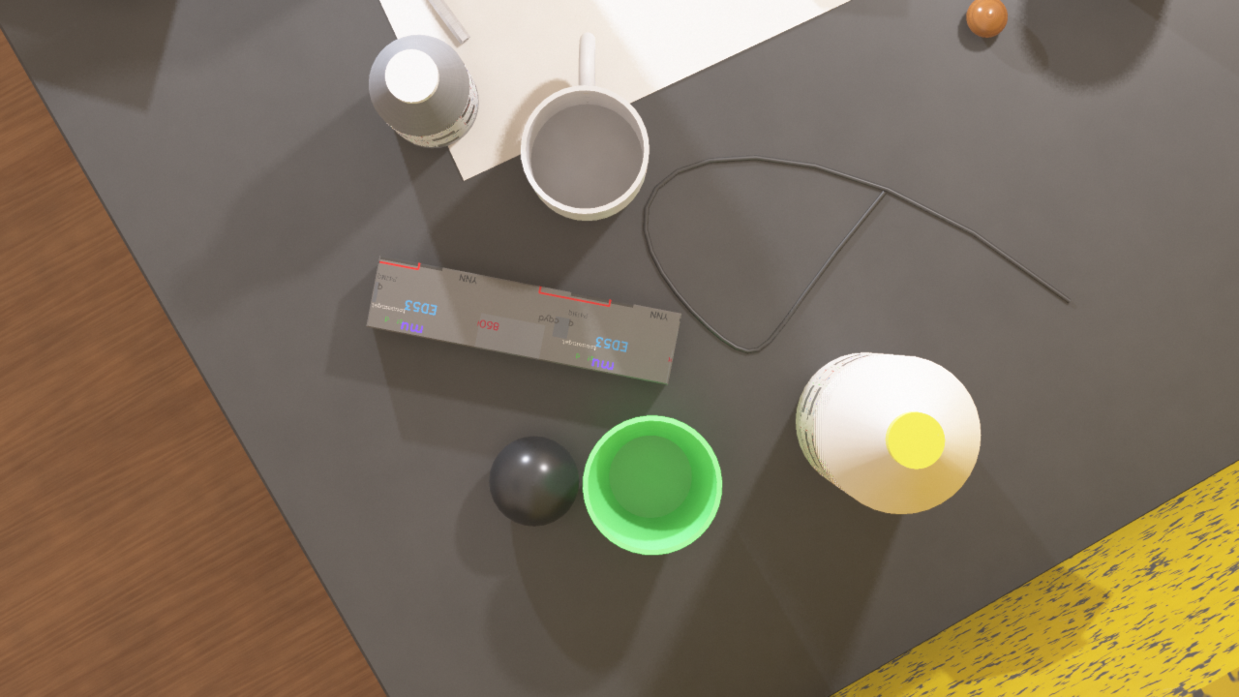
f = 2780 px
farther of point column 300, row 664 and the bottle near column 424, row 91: Point column 300, row 664.
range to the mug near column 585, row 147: 1.8 m.
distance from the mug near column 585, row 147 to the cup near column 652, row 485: 0.2 m.
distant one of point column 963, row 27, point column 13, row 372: Point column 13, row 372.
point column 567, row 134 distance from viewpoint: 1.8 m.
